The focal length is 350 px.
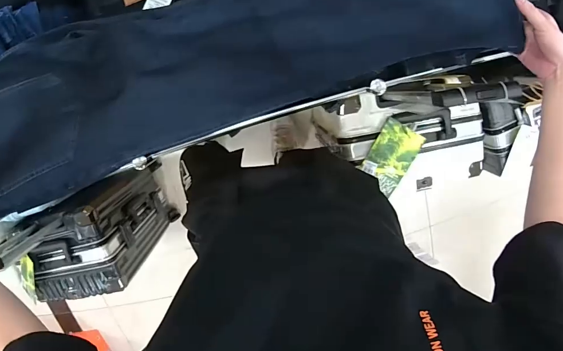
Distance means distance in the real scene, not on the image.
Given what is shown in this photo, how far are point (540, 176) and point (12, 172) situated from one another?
29.01 inches

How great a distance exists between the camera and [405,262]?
29.7 cm

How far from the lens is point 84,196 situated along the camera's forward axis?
1.08 meters

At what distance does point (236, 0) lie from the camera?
0.43m

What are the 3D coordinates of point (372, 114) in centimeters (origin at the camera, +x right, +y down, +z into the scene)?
(20.4, -13.6, 76.1)

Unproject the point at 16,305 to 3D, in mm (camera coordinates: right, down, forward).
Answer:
(-366, 184, 364)

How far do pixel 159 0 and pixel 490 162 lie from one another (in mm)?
864

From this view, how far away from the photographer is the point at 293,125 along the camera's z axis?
1293mm

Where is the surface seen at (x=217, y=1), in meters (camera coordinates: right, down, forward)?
(-0.085, -0.241, 0.440)

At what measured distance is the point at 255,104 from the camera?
0.51 metres

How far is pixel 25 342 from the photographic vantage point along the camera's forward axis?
1.016 ft

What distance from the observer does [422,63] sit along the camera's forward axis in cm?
47.7

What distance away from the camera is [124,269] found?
89.1 centimetres

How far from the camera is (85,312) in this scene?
1585mm
